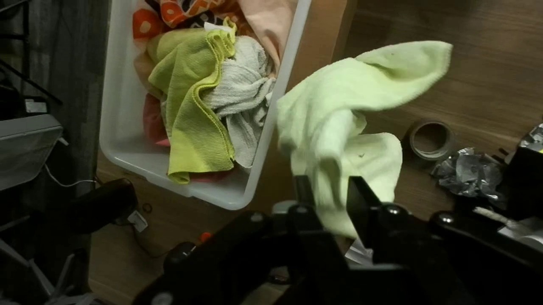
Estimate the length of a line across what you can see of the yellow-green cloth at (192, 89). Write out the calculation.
Real size ≈ 20.5 cm
Endpoints: (190, 28), (197, 172)
Size in the image = √((197 − 190)² + (172 − 28)²) = 144 px
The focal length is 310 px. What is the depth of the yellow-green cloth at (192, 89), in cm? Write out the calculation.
Distance from the camera = focal length × real size / size in the image = 310 × 20.5 / 144 = 44.1 cm
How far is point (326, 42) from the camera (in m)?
0.463
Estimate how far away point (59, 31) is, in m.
1.747
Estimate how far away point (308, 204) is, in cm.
13.2
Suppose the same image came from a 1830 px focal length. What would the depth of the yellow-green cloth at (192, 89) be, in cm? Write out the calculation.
Distance from the camera = focal length × real size / size in the image = 1830 × 20.5 / 144 = 260.5 cm
